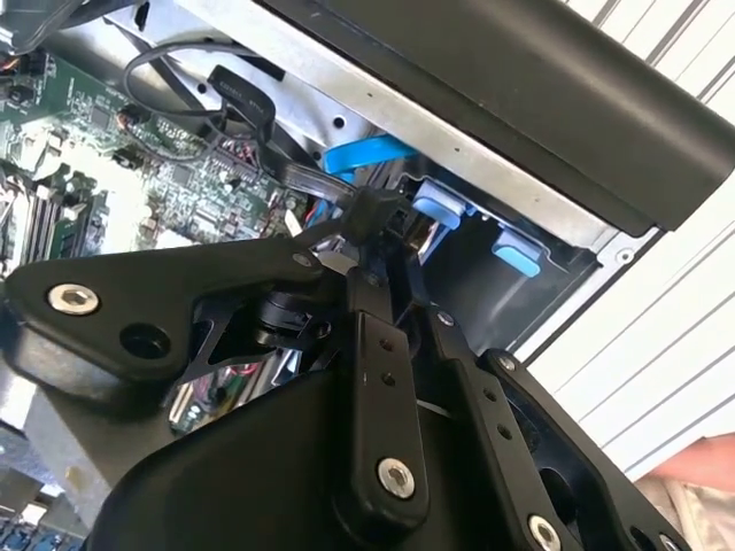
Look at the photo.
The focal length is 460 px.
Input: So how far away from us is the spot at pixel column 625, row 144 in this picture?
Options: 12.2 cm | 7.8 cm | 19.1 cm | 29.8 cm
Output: 12.2 cm
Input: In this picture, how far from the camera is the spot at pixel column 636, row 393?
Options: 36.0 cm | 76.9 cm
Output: 36.0 cm
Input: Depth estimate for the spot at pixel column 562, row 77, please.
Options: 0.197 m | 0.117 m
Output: 0.117 m
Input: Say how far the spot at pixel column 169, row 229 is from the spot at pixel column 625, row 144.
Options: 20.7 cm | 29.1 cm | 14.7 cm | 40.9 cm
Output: 29.1 cm
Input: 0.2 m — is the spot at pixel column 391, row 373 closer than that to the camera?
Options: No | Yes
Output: Yes
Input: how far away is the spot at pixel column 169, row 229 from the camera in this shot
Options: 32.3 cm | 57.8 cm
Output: 32.3 cm
